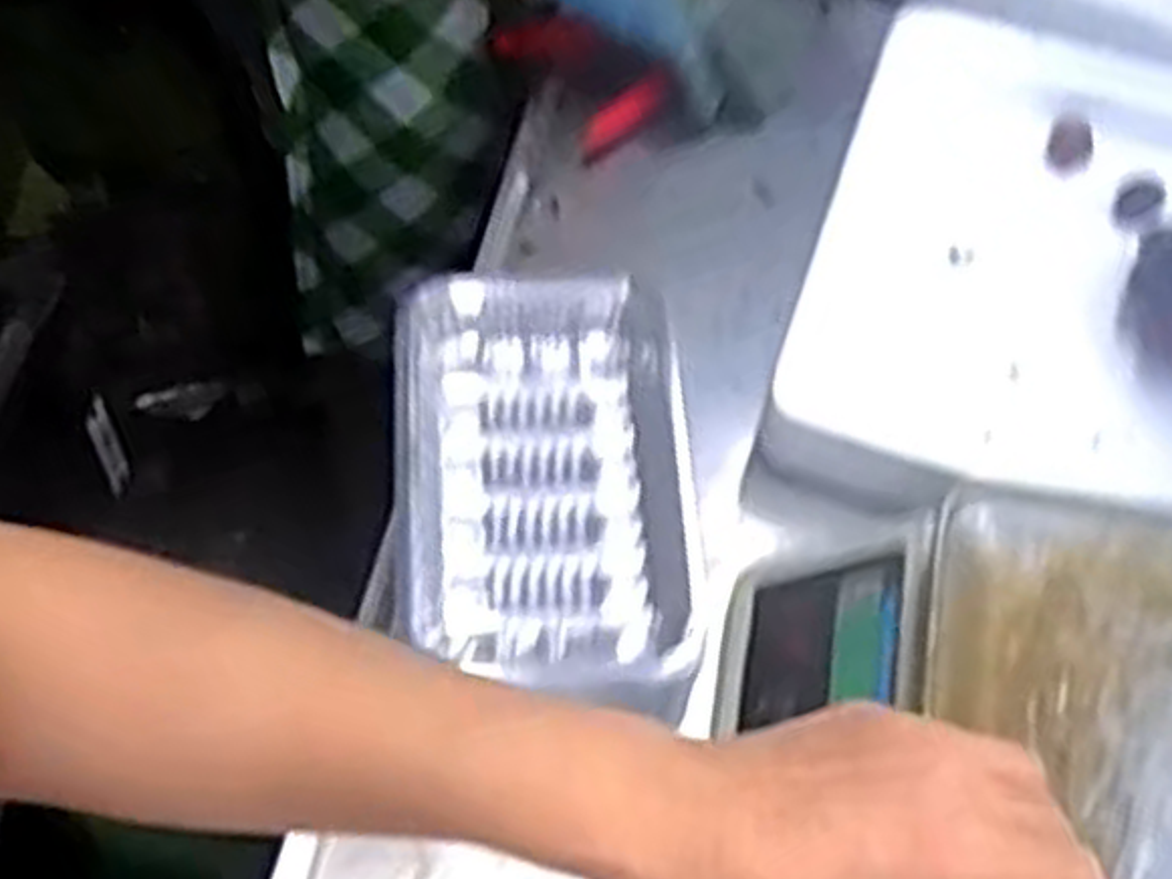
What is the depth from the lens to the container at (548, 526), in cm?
59.6
